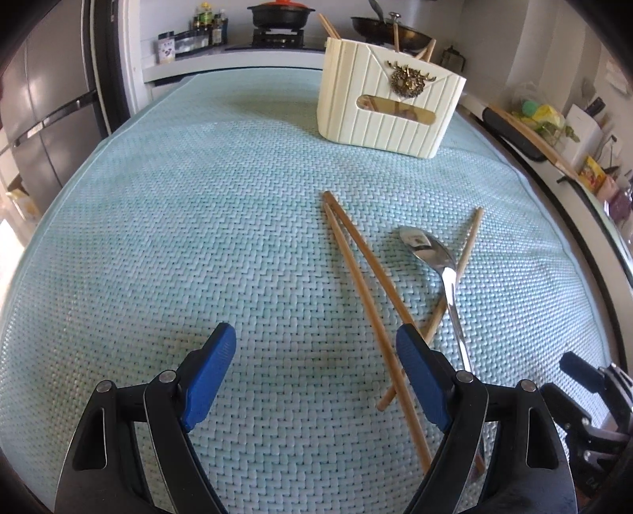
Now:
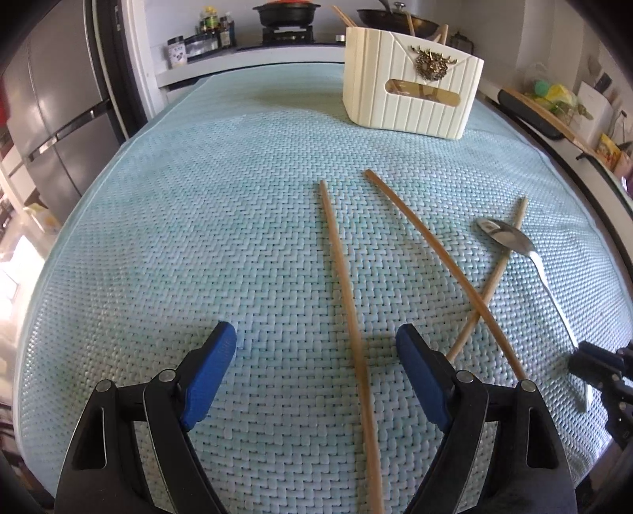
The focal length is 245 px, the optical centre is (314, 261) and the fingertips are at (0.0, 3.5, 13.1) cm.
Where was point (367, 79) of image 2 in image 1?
[338, 94]
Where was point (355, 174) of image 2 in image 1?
[312, 195]
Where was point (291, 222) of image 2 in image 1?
[239, 243]
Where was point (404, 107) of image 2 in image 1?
[374, 124]
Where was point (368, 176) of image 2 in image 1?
[325, 197]
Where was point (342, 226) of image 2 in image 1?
[288, 251]
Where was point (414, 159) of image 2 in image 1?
[377, 179]
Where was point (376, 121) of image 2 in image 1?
[345, 137]
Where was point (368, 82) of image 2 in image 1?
[340, 96]
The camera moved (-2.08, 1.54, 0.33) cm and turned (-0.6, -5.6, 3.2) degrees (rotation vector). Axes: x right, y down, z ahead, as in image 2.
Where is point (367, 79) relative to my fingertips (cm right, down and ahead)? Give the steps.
Same point in image 1: (338, 94)
Lens distortion: too large to triangulate
Estimated depth ≈ 20.8 cm
Right of the camera ≈ 5.7 cm
Down from the camera ≈ -19.9 cm
Offset = (right, down, depth) − fingertips = (5.7, -19.9, 20.8) − (0.0, 3.5, 13.1) = (5.7, -23.4, 7.7) cm
Would closing now pinch that exact spot? no
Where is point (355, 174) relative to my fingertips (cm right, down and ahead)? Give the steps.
Same point in image 1: (312, 195)
Lens distortion: too large to triangulate
Estimated depth ≈ 20.0 cm
Right of the camera ≈ 3.5 cm
Down from the camera ≈ -7.5 cm
Offset = (right, down, depth) − fingertips = (3.5, -7.5, 20.0) − (0.0, 3.5, 13.1) = (3.5, -11.0, 6.9) cm
Would closing now pinch that exact spot? no
